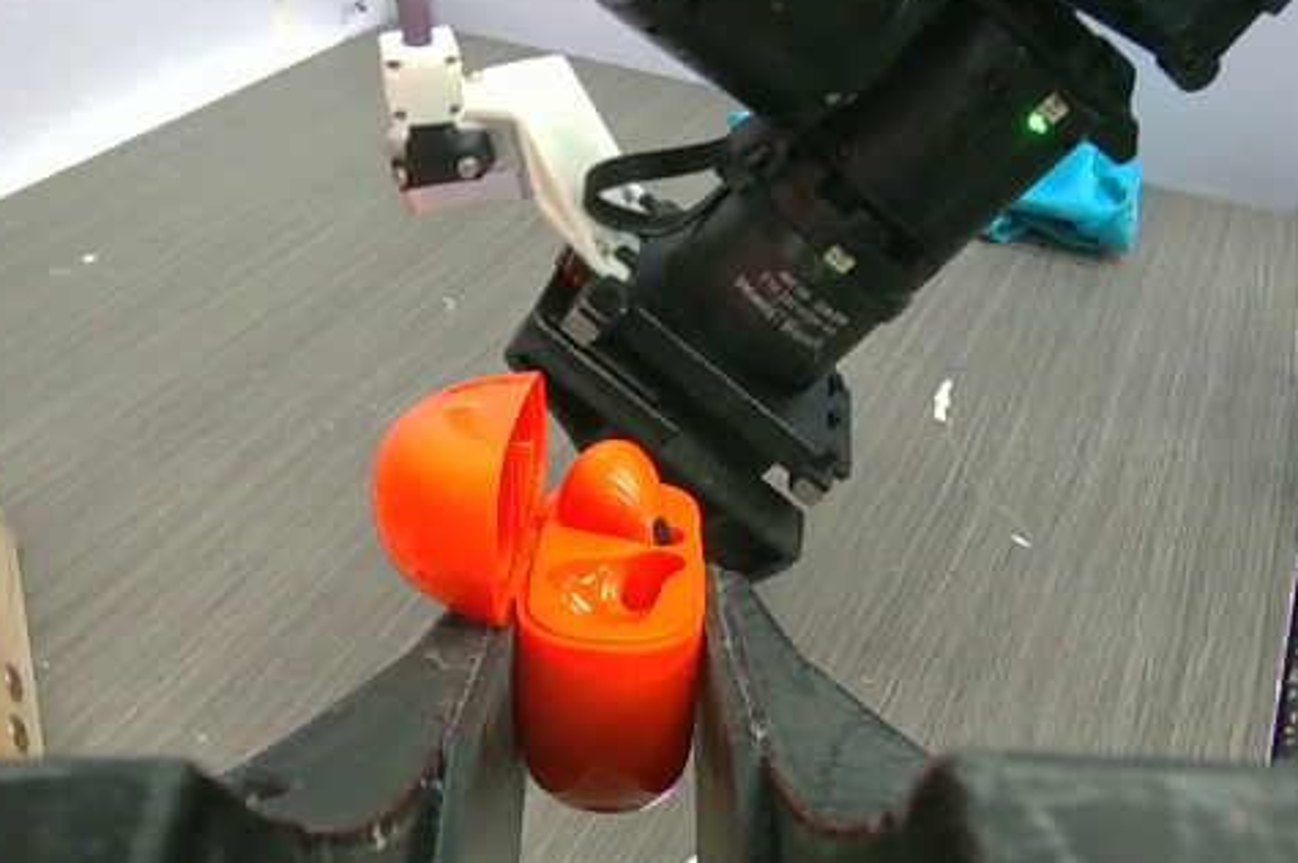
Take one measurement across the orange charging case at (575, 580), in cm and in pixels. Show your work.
Physical span ≈ 4.8 cm
Opposite edges: (451, 388), (687, 753)
Apparent span = √((687 − 451)² + (753 − 388)²) = 435 px
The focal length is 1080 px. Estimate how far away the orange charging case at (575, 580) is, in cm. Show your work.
Distance = focal length × physical span ÷ apparent span = 1080 × 4.8 ÷ 435 = 11.9 cm
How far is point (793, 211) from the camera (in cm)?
25.7
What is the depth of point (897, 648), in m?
0.375
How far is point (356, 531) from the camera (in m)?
0.422
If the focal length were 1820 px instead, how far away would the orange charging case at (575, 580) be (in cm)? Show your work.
Distance = focal length × physical span ÷ apparent span = 1820 × 4.8 ÷ 435 = 20.1 cm
